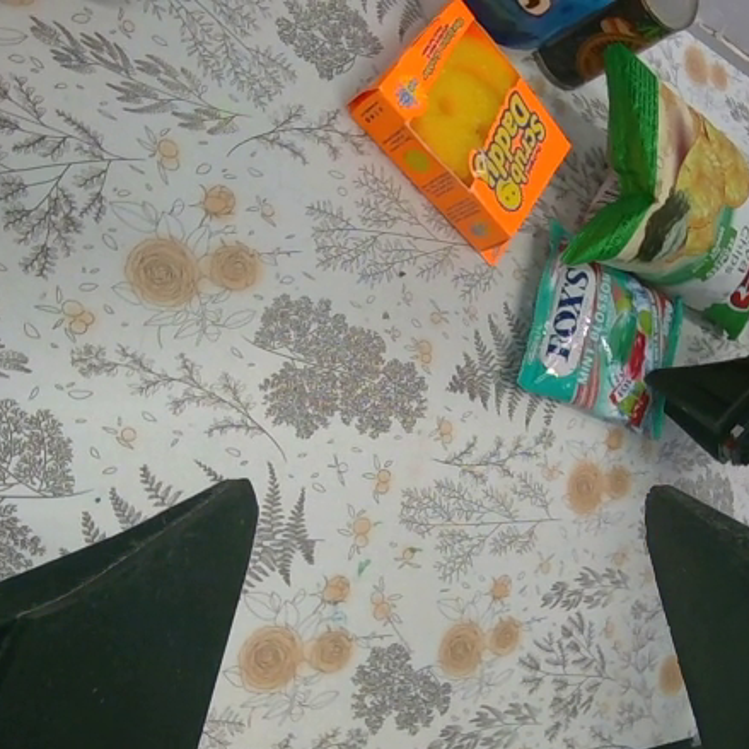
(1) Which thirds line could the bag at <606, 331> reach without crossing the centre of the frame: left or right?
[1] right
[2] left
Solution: [1]
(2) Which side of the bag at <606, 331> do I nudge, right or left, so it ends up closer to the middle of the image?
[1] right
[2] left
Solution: [1]
